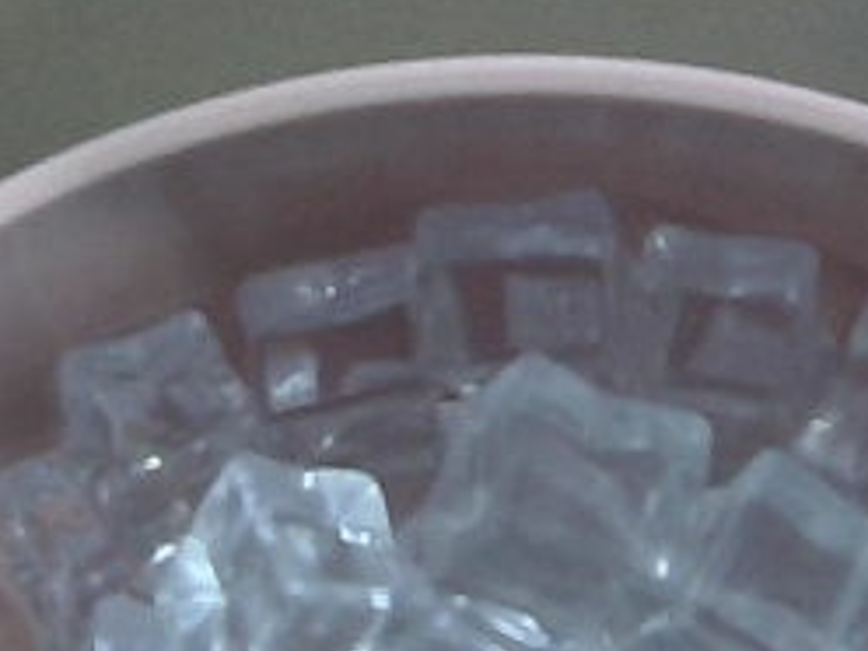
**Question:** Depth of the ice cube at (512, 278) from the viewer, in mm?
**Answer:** 186 mm

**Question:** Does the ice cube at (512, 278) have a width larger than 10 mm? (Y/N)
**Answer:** Y

